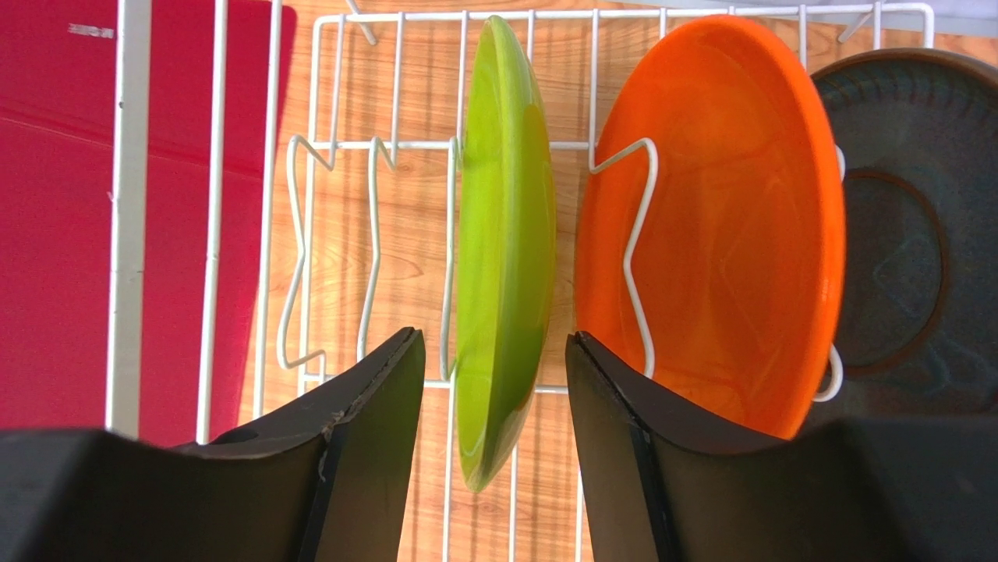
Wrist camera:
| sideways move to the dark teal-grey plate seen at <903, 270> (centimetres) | right by 12 |
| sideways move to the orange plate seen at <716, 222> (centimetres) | right by 6 |
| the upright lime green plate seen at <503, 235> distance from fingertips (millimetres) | 49 |
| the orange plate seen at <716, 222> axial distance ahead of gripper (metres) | 0.02 |
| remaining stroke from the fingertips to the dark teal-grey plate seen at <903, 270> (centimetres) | 1 |
